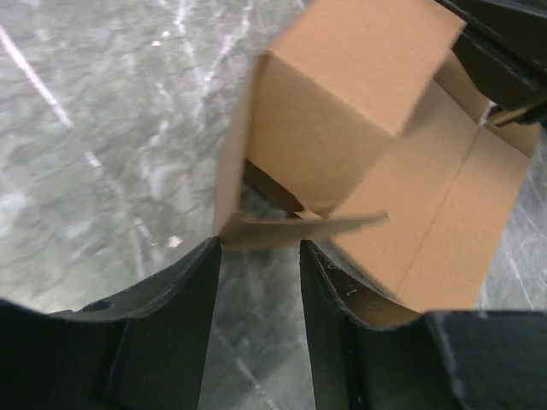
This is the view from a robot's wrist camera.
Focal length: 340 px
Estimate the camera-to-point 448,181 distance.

25.0 cm

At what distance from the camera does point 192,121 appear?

19.2 cm

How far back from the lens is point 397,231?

22.2 cm

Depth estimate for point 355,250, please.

20.7 cm

